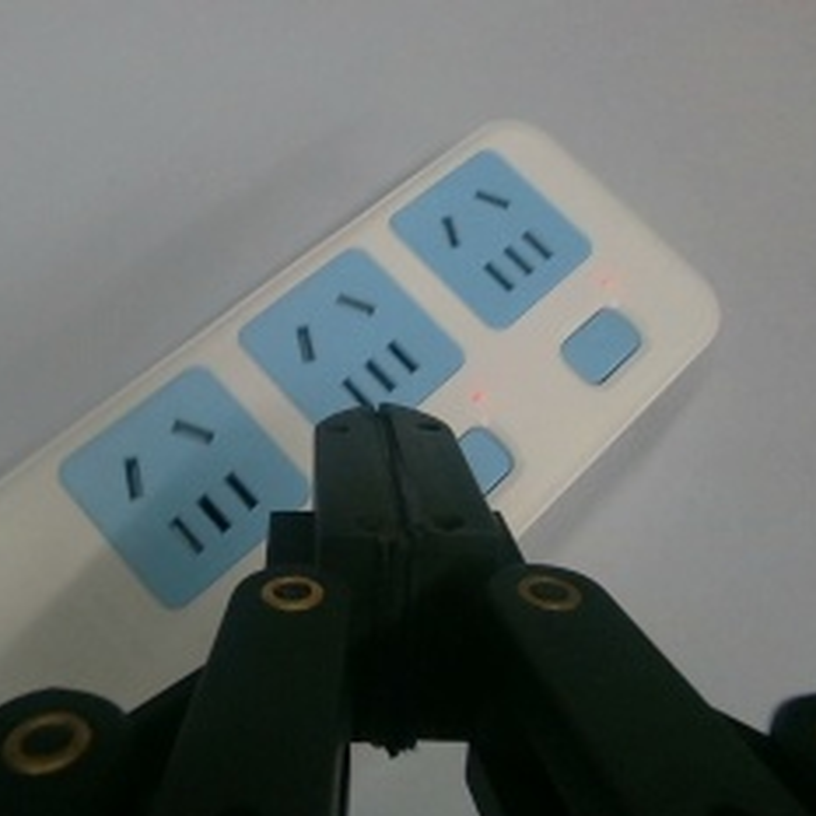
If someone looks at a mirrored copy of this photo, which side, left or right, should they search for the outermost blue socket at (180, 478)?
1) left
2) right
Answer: 2) right
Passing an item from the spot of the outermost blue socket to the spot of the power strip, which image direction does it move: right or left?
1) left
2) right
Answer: 2) right
